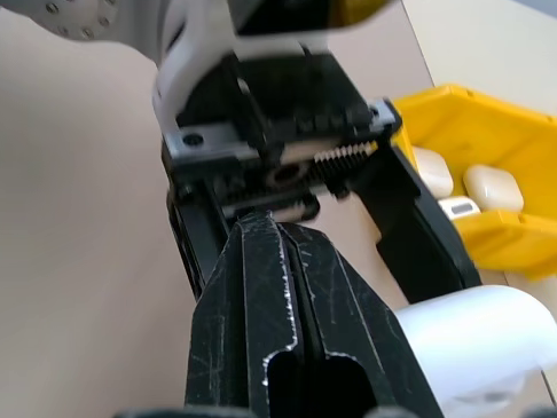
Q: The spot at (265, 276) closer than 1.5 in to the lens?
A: no
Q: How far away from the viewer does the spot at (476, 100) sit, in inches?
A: 13.3 in
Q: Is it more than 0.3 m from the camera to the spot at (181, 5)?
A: no
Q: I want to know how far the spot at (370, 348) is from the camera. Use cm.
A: 6.2 cm
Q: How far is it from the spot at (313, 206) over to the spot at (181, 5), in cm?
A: 8.3 cm
